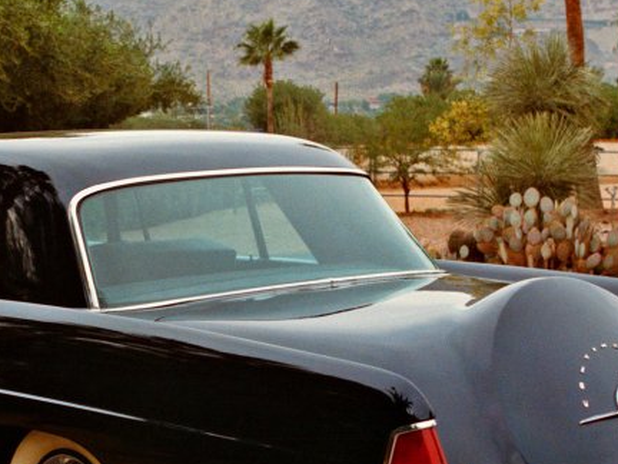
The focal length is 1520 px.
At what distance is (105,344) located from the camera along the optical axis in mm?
3882

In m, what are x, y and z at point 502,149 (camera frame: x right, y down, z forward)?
(2.13, -0.90, 17.04)

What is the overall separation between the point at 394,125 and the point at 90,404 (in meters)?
39.8

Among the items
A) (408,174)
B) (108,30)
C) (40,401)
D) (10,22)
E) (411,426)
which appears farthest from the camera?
(408,174)

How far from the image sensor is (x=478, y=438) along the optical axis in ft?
11.8

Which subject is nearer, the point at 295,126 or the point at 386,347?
the point at 386,347

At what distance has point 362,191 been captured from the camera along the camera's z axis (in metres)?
5.20

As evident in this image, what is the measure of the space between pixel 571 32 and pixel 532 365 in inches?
1139

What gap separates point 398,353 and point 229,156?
1.36m

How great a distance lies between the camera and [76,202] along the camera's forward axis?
14.5 feet

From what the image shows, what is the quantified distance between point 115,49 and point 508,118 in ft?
28.9

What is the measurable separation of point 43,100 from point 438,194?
47.2ft

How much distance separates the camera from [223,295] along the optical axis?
4.44 metres

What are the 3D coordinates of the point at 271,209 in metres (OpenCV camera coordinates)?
(-0.12, -0.07, 4.85)

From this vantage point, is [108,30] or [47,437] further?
[108,30]

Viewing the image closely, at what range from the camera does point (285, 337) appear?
12.4 feet

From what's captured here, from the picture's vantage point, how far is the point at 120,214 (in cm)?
450

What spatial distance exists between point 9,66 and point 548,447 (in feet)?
70.5

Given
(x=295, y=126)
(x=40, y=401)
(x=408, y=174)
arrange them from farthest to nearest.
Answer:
(x=295, y=126)
(x=408, y=174)
(x=40, y=401)

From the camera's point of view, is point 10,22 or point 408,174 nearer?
point 10,22

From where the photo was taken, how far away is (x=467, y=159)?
36160 mm

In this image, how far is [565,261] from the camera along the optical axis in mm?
14958

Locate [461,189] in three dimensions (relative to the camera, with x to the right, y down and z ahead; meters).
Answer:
(1.71, -0.47, 17.30)
